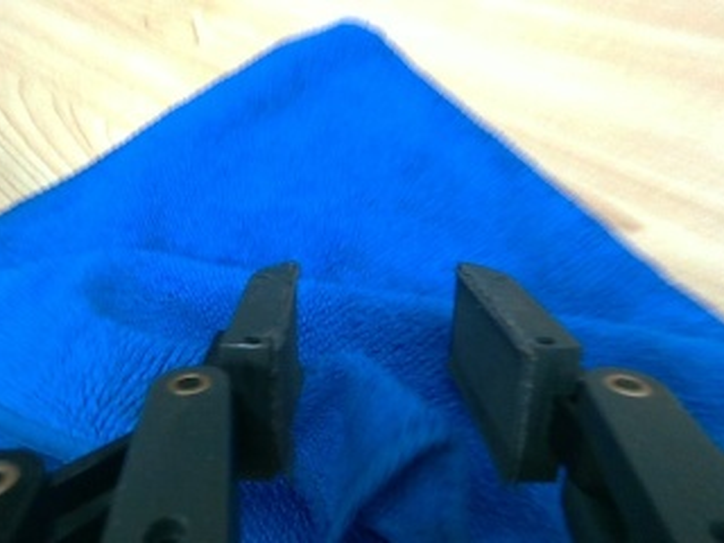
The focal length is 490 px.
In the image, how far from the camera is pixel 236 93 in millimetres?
173

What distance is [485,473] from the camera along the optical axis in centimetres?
9.4

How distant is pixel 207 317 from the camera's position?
11.7 cm

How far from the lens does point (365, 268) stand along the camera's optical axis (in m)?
0.139

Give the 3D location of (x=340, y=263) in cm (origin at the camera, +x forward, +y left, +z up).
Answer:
(14.1, 0.6, 0.2)

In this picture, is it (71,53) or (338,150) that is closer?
(338,150)

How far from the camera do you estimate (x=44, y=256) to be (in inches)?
5.63

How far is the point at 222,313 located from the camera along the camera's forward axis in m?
0.117

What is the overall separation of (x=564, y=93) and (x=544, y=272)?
0.257 ft

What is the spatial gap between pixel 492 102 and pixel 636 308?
0.290 feet

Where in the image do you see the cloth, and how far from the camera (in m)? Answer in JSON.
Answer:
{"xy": [342, 204], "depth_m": 0.152}

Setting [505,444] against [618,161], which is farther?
[618,161]

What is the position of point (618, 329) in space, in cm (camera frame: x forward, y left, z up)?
(10.1, -5.1, -1.2)

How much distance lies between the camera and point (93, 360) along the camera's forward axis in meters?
0.109

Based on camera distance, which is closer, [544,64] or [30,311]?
[30,311]

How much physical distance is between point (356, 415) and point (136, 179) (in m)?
0.113

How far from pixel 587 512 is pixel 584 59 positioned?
0.158 meters

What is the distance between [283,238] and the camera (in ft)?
0.483
